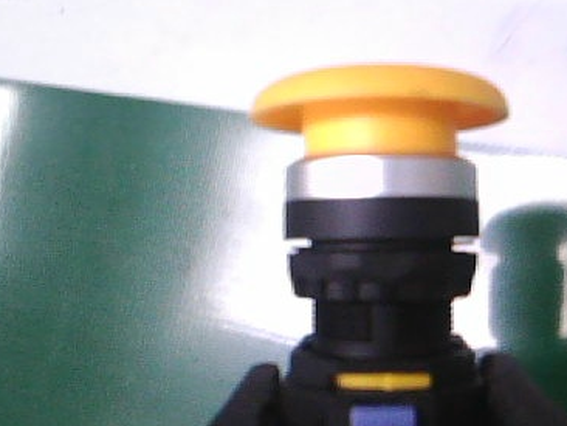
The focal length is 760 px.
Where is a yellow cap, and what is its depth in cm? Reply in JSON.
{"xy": [364, 109], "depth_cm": 10.3}
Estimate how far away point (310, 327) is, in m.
0.218
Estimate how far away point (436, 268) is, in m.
0.103
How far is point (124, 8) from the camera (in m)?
0.332
